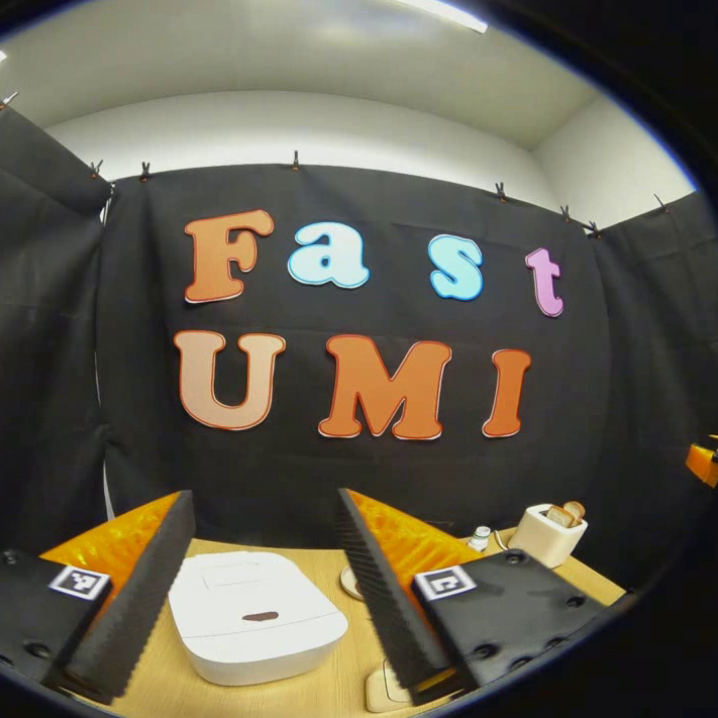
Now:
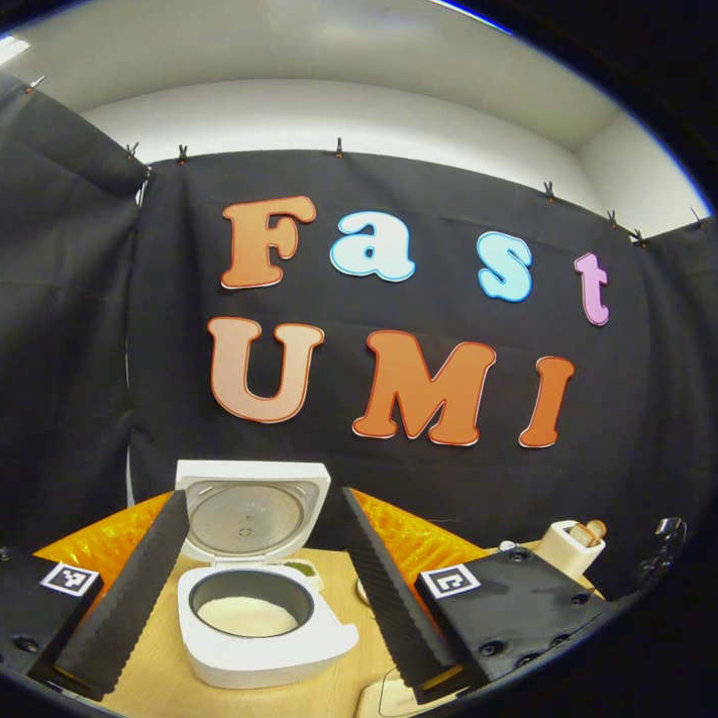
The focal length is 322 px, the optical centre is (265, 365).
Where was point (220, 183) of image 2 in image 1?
[181, 199]
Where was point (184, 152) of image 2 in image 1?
[146, 170]
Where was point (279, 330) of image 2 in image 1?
[242, 340]
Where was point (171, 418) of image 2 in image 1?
[143, 430]
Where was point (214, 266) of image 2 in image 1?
[177, 281]
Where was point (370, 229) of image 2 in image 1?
[325, 239]
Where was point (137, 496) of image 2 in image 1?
[117, 507]
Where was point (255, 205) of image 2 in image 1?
[216, 220]
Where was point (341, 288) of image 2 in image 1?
[300, 297]
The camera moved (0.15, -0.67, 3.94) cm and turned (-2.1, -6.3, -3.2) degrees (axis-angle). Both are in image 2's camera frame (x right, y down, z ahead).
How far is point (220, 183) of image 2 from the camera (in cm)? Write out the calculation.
Match in image 1: (181, 199)
Lens distortion: too large to triangulate
Depth by eye ≈ 88.9 cm
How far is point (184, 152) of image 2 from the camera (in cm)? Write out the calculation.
Match in image 1: (146, 170)
Lens distortion: too large to triangulate
Depth by eye ≈ 91.7 cm
